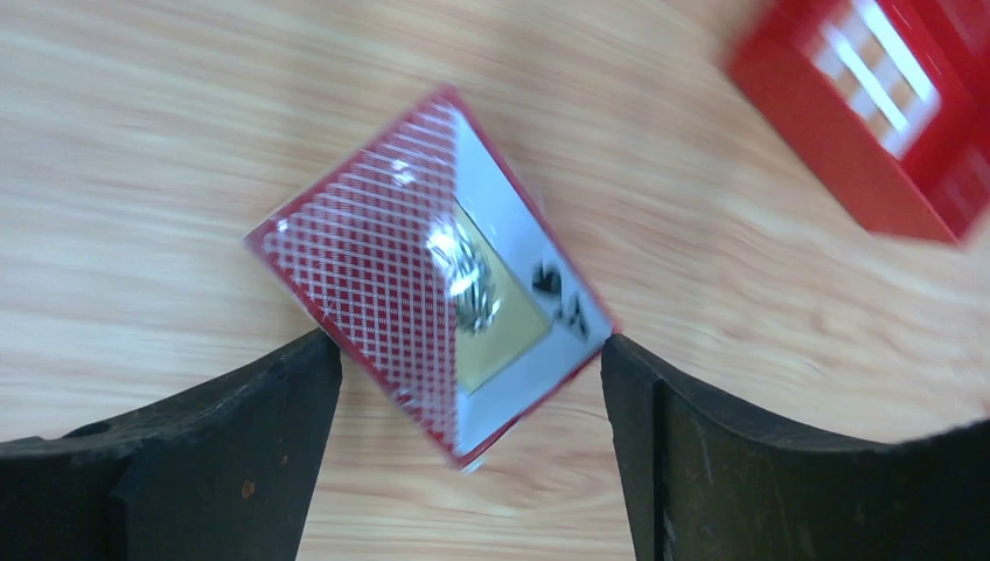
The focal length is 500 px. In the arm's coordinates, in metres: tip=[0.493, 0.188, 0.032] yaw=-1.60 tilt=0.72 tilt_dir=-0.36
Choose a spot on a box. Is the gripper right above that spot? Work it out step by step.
Box: pixel (410, 248)
Going straight down, the gripper lands at: (470, 338)
Error right in the picture ≈ -0.018 m
Error up in the picture ≈ 0.030 m
Picture right, in the arm's axes = (cos(yaw), sin(yaw)) = (cos(-1.60), sin(-1.60)) = (-0.029, -1.000)
Picture up, in the arm's axes = (-sin(yaw), cos(yaw)) = (1.000, -0.029)
Move = error right × picture right + error up × picture up = -0.018 × (-0.029, -1.000) + 0.030 × (1.000, -0.029) = (0.031, 0.017) m
Goal = tip + move = (0.493, 0.188) + (0.031, 0.017) = (0.524, 0.205) m
Distance to move = √(0.031² + 0.017²) = 0.035 m
Lined up (within 0.02 m)? 0.035 ≥ 0.02, so no
